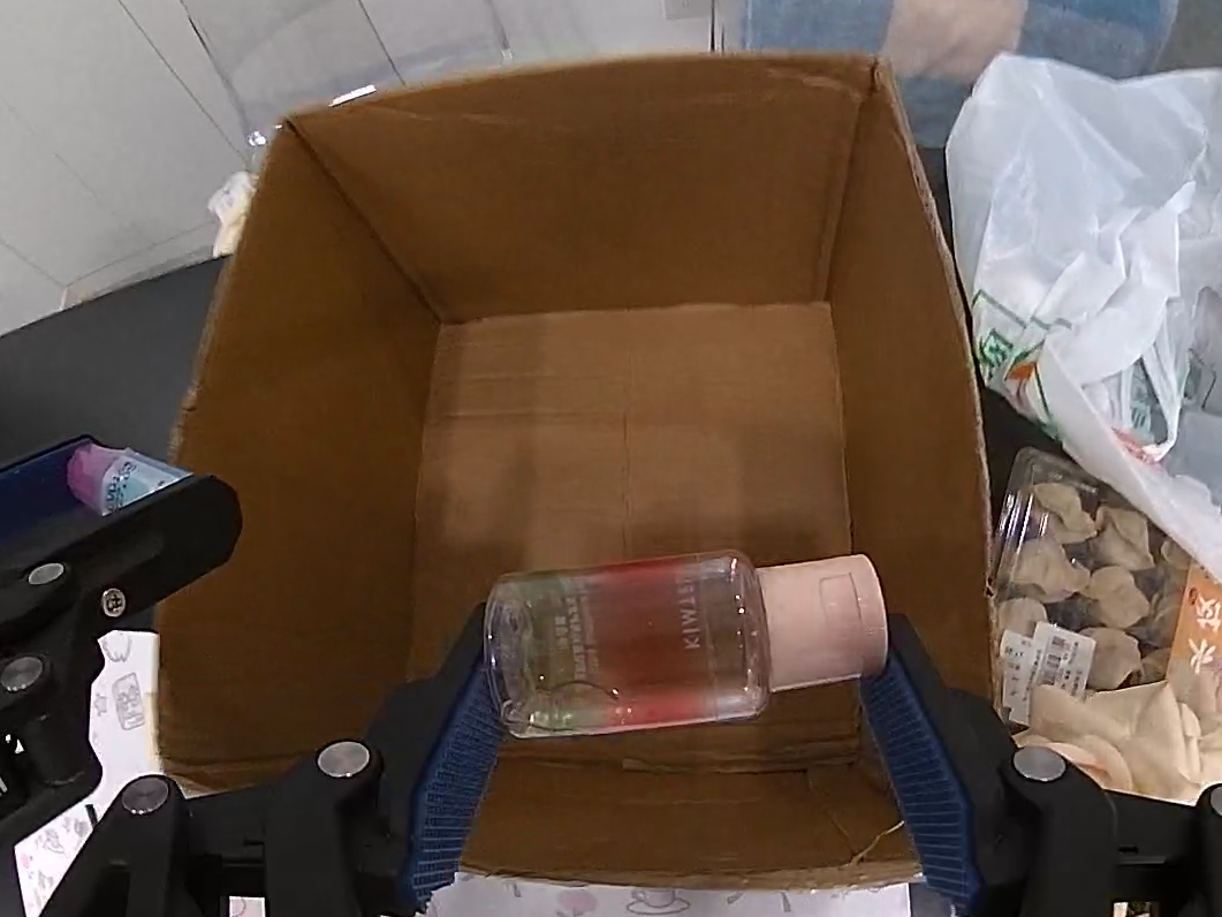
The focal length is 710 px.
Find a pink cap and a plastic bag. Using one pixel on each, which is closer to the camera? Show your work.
Pink cap: at (827, 618), depth ≈ 10.1 cm
Plastic bag: at (1204, 285), depth ≈ 36.9 cm
Comparison: 10.1 < 36.9
Closer: pink cap
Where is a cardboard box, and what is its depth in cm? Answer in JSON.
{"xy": [628, 305], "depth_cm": 44.4}
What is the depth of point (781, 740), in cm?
35.7
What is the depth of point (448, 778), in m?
0.077
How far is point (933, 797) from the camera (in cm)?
7.7
